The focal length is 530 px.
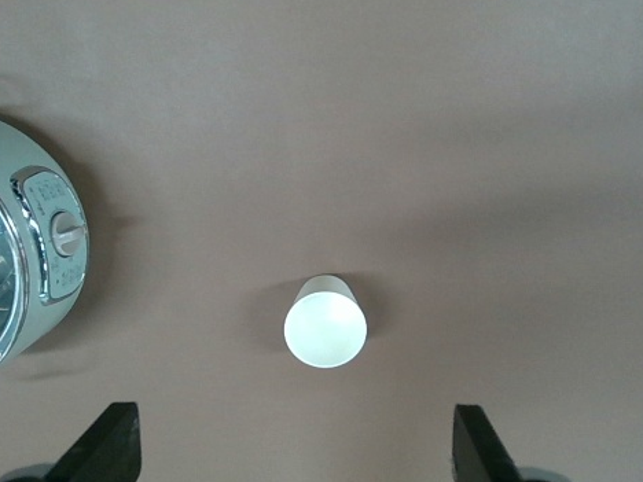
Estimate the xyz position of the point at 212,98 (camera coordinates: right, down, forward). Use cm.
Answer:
(-10.8, -14.2, 52.7)

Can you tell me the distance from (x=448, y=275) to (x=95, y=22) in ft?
1.43

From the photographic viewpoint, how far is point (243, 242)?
56.4 cm

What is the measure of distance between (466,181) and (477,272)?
0.328 feet

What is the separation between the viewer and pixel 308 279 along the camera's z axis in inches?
22.61

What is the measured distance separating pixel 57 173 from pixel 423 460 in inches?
20.02

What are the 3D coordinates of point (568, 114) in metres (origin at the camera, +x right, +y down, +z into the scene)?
(0.250, -0.128, 0.530)

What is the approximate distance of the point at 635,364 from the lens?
59.9 centimetres

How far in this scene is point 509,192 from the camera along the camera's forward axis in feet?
1.81

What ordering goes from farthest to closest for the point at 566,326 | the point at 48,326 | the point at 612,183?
the point at 566,326 > the point at 612,183 > the point at 48,326

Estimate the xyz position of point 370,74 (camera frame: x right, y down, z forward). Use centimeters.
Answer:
(4.8, -16.4, 52.1)

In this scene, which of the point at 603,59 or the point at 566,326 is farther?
the point at 566,326

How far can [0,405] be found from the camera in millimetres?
612

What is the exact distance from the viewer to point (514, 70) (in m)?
0.52

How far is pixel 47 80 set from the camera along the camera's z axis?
1.715 ft

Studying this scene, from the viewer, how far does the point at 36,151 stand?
498mm

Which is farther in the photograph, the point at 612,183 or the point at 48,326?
the point at 612,183

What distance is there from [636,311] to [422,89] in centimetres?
34.3

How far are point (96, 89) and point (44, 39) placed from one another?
6.6 cm

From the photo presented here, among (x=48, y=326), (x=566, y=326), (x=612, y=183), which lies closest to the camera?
(x=48, y=326)

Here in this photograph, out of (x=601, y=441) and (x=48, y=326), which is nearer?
(x=48, y=326)

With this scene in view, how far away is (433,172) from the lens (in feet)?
1.79

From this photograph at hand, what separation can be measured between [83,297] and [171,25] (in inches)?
11.81
